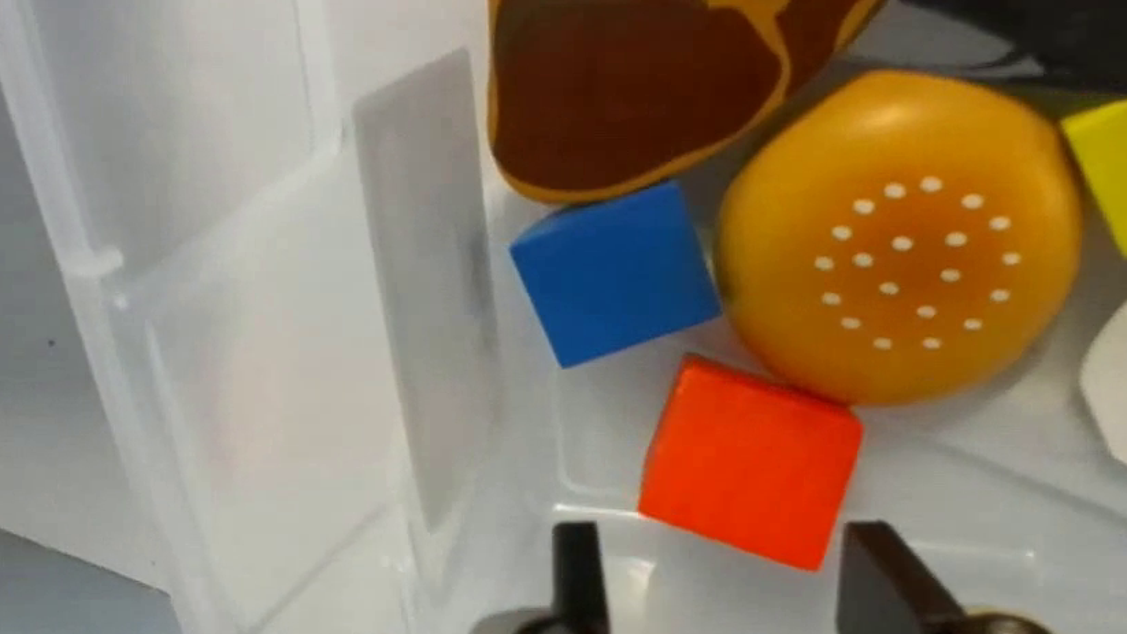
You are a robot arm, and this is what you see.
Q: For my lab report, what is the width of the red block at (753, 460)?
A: 1.8 inches
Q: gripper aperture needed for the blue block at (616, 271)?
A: 1.5 inches
